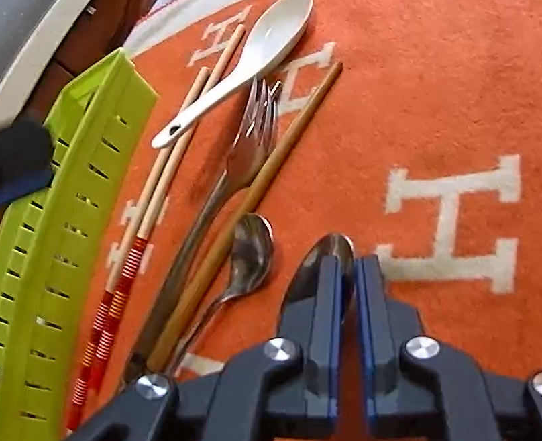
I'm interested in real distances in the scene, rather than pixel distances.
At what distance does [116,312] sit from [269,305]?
104 mm

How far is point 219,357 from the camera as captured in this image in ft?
0.511

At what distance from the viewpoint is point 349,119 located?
0.160 metres

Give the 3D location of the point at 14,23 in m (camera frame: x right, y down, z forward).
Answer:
(-0.363, -0.240, 0.428)

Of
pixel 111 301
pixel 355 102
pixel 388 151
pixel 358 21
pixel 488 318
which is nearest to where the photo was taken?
pixel 488 318

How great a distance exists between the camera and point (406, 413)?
2.67 inches

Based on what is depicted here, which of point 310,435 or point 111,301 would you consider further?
point 111,301

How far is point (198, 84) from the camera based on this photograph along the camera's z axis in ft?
0.812

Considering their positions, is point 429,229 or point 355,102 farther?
point 355,102

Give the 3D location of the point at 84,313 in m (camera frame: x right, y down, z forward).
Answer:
(-0.120, 0.061, 0.238)

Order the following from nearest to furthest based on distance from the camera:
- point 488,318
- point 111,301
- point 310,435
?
point 310,435
point 488,318
point 111,301

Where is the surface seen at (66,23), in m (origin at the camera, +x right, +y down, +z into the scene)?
(-0.278, -0.237, 0.442)

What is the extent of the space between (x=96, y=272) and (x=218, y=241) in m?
0.117

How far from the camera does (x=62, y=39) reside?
1.489 ft

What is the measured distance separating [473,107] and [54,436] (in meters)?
0.290

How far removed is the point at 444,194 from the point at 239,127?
4.10 inches

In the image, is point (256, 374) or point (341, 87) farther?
point (341, 87)

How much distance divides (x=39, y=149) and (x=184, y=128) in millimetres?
81

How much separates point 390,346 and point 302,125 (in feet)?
0.377

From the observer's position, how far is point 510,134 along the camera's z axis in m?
0.113

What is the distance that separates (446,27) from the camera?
14.6 centimetres

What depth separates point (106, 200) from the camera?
0.258 metres

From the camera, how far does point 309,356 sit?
0.277 ft
